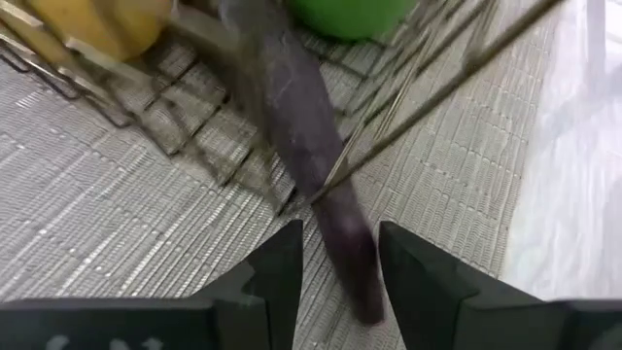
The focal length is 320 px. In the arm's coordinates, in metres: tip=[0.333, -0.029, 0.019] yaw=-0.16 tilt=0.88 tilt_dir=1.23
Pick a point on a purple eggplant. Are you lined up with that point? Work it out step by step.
Purple eggplant: pixel (270, 77)
Going straight down, the gripper lands at: (341, 234)
Error right in the picture ≈ -0.030 m
Error up in the picture ≈ 0.055 m
Picture right, in the arm's axes = (cos(yaw), sin(yaw)) = (cos(-0.16), sin(-0.16)) = (0.987, -0.159)
Picture up, in the arm's axes = (-sin(yaw), cos(yaw)) = (0.159, 0.987)
Move = error right × picture right + error up × picture up = -0.030 × (0.987, -0.159) + 0.055 × (0.159, 0.987) = (-0.021, 0.059) m
New position = tip + move = (0.333, -0.029) + (-0.021, 0.059) = (0.312, 0.030) m
Distance to move = √((-0.021)² + 0.059²) = 0.063 m
Lined up (within 0.02 m)? 0.063 ≥ 0.02, so no
